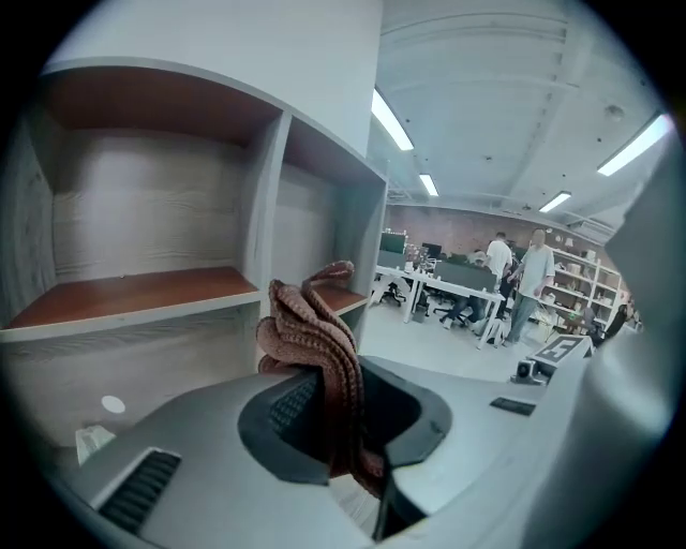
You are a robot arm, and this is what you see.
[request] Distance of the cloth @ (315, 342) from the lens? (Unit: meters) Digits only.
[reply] 0.087
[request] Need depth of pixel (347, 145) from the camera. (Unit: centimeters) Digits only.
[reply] 21.8
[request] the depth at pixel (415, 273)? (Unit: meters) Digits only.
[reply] 2.243
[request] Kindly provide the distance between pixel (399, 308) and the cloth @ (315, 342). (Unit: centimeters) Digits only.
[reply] 298.1
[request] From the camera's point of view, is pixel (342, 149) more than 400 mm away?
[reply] No.
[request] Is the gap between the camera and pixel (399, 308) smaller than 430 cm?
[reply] Yes.
